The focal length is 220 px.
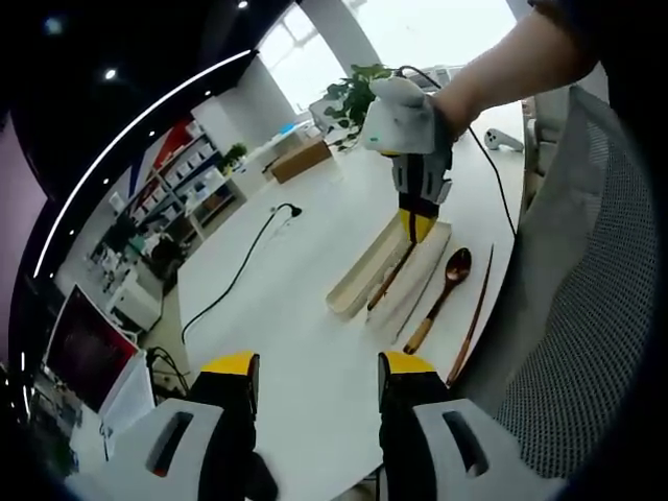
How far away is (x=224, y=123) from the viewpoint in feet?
14.784

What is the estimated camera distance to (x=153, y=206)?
13.771ft

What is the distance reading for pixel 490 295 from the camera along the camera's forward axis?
24.5 centimetres

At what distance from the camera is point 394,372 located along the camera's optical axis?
87 millimetres

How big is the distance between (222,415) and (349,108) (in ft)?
3.783

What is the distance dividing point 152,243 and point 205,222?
52.64 inches

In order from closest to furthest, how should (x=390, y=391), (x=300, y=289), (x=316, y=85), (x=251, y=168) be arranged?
(x=390, y=391) < (x=300, y=289) < (x=251, y=168) < (x=316, y=85)

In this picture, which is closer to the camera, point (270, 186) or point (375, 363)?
point (375, 363)

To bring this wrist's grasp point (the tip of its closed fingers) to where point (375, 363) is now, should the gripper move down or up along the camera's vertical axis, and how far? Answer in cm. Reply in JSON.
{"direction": "down", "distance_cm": 10.0}

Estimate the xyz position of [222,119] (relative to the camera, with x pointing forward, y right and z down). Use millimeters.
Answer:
(4437, -2709, -3428)

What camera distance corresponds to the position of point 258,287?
0.524 metres

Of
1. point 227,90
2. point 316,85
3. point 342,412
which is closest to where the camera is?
point 342,412

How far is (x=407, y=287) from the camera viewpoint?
1.079 feet

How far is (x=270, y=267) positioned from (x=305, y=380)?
32.9 cm

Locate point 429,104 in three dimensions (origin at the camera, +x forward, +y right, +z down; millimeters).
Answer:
(151, 92, -134)

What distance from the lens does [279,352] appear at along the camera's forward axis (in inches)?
14.03

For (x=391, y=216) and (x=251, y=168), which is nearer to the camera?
(x=391, y=216)

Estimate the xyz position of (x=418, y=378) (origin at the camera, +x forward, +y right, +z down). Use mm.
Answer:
(78, 38, 54)

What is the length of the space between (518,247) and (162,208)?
6.139 meters

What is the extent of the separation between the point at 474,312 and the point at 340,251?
0.298 meters

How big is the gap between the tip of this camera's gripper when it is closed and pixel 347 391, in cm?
19.3

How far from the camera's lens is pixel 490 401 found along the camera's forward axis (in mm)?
157

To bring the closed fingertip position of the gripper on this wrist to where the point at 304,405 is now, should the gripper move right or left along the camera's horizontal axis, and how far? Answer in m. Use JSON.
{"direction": "left", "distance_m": 0.033}

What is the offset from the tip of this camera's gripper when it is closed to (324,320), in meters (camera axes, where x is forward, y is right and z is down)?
(0.238, -0.005, 0.064)

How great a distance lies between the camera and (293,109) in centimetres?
400.9

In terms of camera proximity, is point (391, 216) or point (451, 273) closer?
point (451, 273)

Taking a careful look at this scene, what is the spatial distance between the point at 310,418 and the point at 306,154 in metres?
1.035
